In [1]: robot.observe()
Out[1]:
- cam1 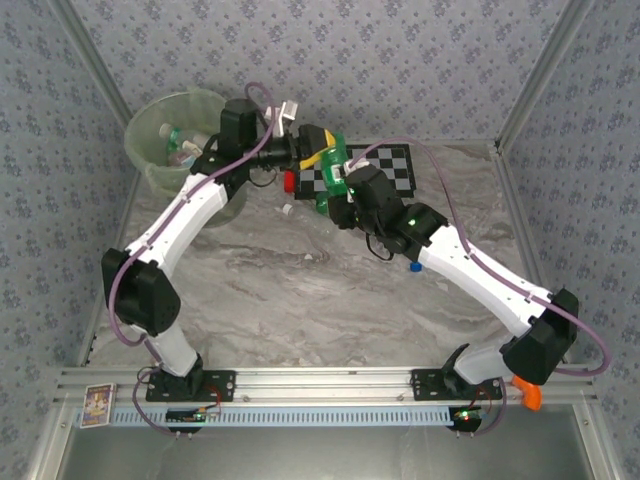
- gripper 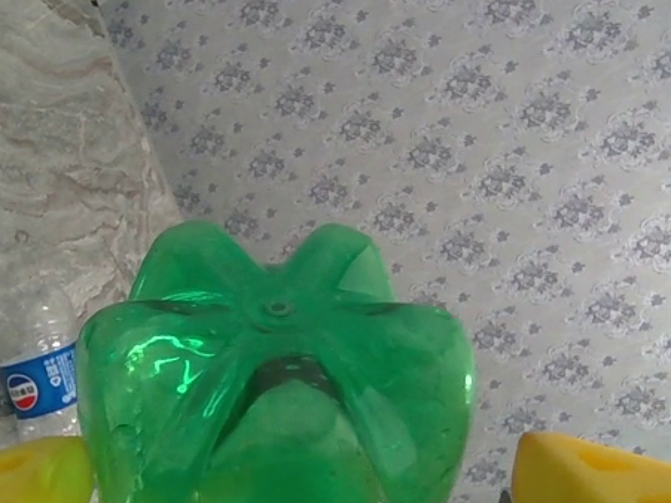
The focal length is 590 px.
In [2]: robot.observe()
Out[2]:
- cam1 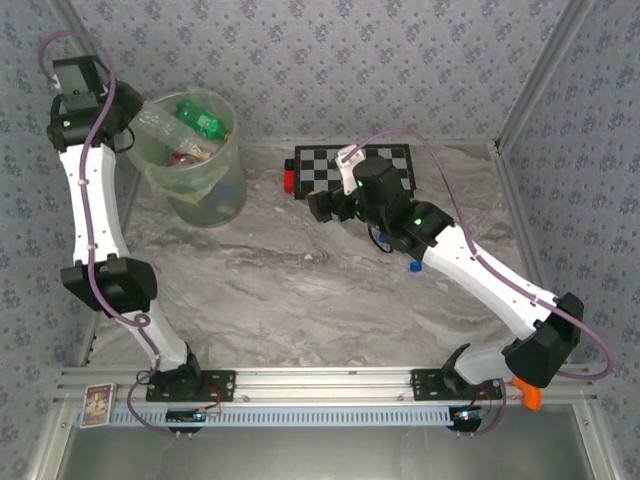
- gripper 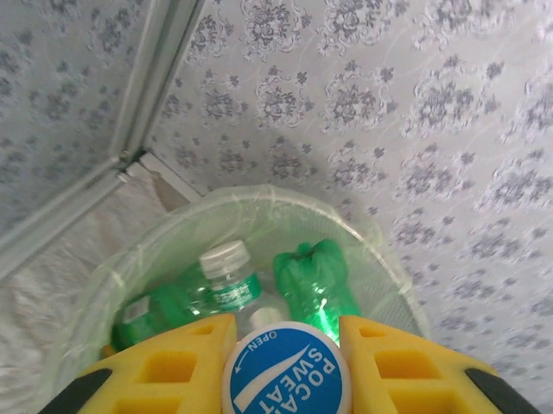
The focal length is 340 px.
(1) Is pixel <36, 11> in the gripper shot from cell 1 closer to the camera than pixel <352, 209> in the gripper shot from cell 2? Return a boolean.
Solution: false
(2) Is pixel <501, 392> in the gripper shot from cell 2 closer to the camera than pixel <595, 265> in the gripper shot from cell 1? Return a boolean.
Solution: true
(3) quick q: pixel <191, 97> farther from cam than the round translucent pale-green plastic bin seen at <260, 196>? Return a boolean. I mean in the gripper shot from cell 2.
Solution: true
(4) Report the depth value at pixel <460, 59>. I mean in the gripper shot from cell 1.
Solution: 64.3 centimeters
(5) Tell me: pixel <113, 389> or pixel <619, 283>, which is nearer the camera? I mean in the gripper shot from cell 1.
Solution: pixel <113, 389>
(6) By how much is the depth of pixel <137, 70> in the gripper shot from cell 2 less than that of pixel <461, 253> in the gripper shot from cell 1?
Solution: 29.8 centimeters
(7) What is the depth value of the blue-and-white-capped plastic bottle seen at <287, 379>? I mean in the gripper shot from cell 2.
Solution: 7.1 centimeters
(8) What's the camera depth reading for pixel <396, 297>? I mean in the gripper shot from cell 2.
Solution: 28.8 centimeters
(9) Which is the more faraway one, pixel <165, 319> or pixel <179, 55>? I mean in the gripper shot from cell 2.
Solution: pixel <179, 55>
